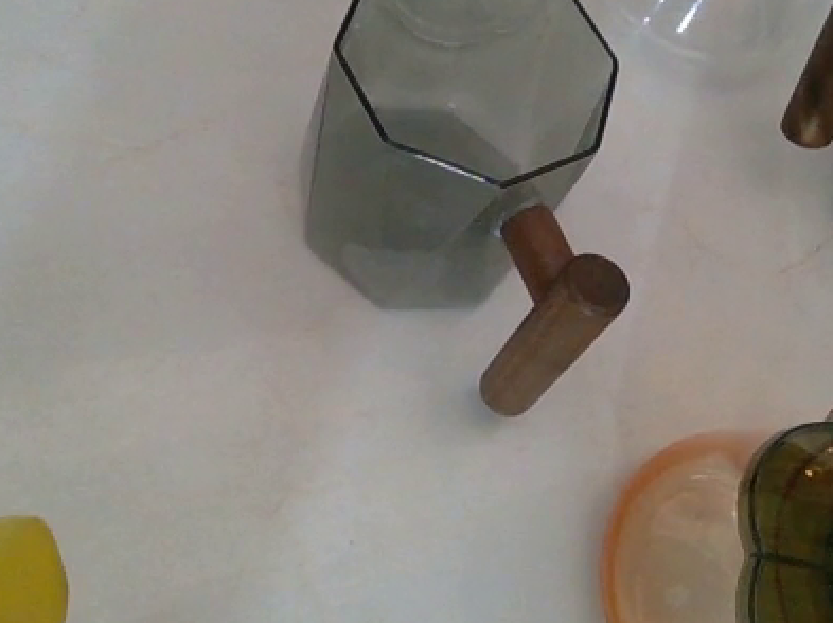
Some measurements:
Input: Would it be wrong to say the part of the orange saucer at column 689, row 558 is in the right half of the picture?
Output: No
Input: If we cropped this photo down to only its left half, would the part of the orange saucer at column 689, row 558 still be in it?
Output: No
